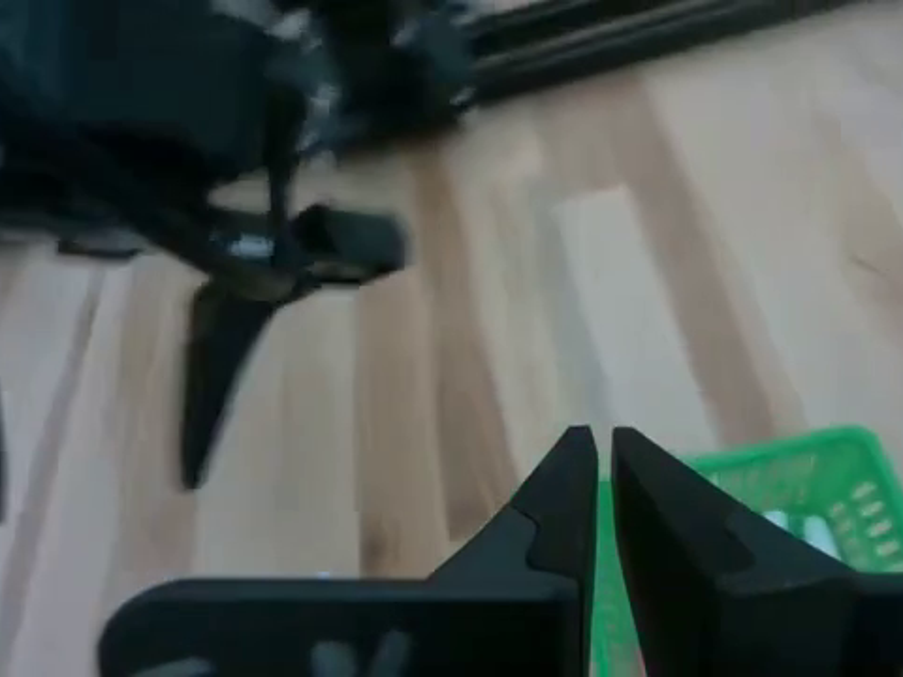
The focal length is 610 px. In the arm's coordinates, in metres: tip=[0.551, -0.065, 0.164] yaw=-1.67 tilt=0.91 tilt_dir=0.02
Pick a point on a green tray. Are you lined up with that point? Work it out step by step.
Green tray: at (823, 472)
Where the gripper would land, going straight down: (629, 598)
Error right in the image ~ 0.078 m
Error up in the image ~ 0.038 m
Image right, in the arm's axes = (cos(yaw), sin(yaw)) = (cos(-1.67), sin(-1.67)) = (-0.099, -0.995)
Image up, in the arm's axes = (-sin(yaw), cos(yaw)) = (0.995, -0.099)
Move = error right * image right + error up * image up = 0.078 * (-0.099, -0.995) + 0.038 * (0.995, -0.099) = (0.030, -0.081) m
Goal = tip + move = (0.551, -0.065) + (0.030, -0.081) = (0.581, -0.146) m
Length of the move = sqrt(0.030**2 + (-0.081)**2) = 0.086 m
Lined up (within 0.02 m)? 0.086 >= 0.02, so no
